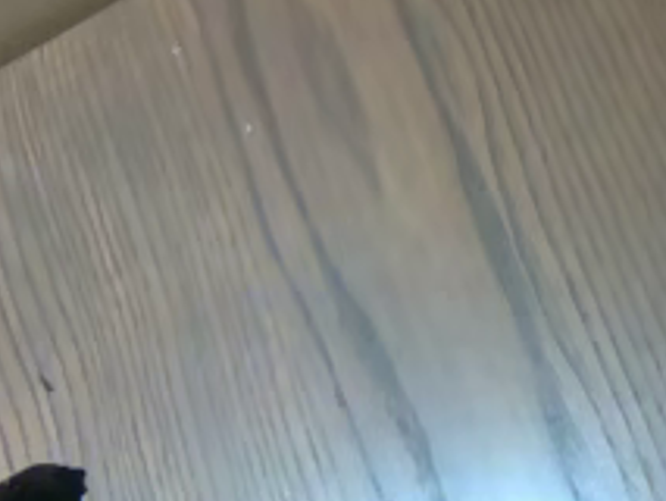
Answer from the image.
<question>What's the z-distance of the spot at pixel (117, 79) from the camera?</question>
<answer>Approximately 46.2 centimetres.</answer>
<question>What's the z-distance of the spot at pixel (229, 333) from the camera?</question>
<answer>Approximately 41.8 centimetres.</answer>
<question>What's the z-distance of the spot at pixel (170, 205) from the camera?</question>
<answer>Approximately 44.0 centimetres.</answer>
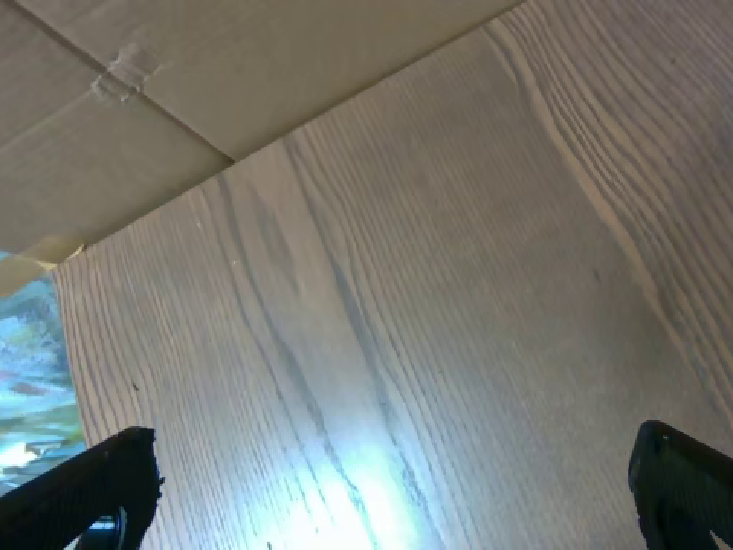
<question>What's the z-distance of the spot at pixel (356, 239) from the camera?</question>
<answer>Approximately 38.8 centimetres.</answer>
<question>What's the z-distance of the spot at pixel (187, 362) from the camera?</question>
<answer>Approximately 40.6 centimetres.</answer>
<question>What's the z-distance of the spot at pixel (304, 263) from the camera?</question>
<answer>Approximately 39.6 centimetres.</answer>
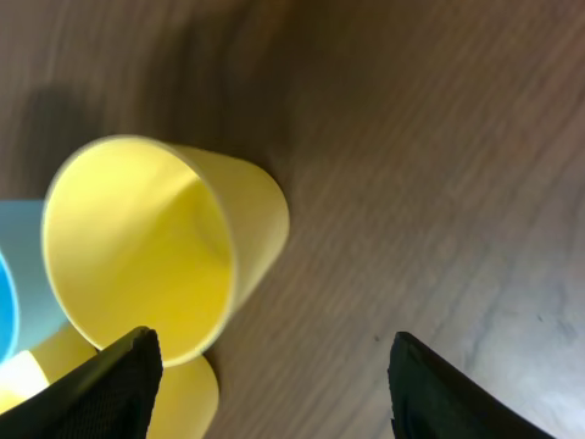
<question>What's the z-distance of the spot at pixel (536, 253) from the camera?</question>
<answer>Approximately 16.2 centimetres.</answer>
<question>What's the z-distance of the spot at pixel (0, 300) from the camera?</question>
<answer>Approximately 18.7 centimetres.</answer>
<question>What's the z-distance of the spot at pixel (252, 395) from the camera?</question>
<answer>Approximately 21.5 centimetres.</answer>
